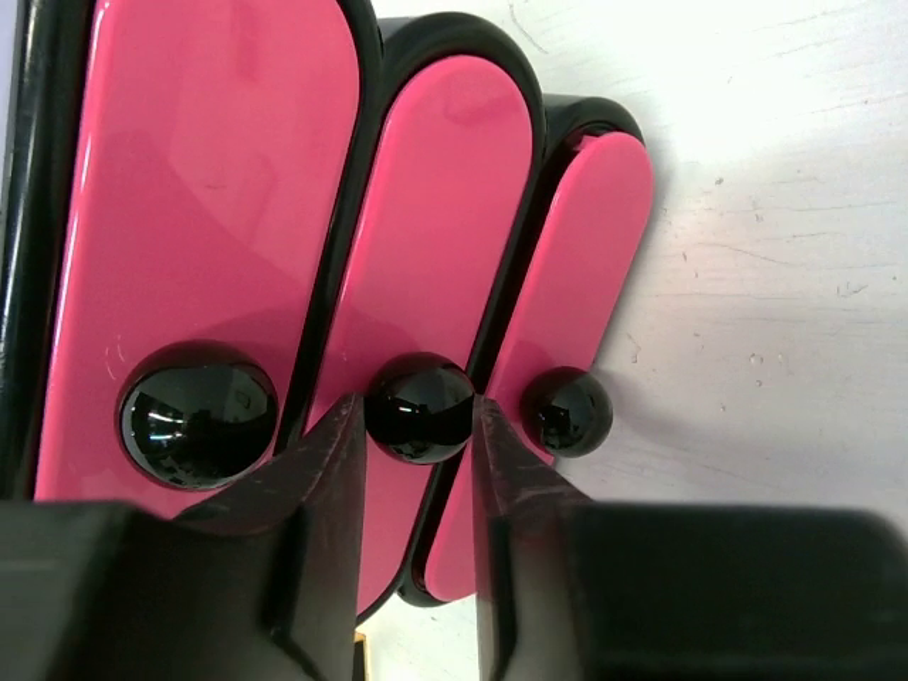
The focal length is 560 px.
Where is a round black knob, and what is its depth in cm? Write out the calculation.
Position in the image: (420, 396)
Edges: (413, 461), (424, 354)
Size in the image = sqrt((424 - 413)^2 + (461 - 354)^2) = 108 px
Actual size: about 2.9 cm
Distance from the camera = focal length * actual size / size in the image = 560 * 2.9 / 108 = 15.0 cm
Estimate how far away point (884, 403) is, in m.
0.151
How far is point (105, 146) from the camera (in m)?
0.096
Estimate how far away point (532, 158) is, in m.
0.158
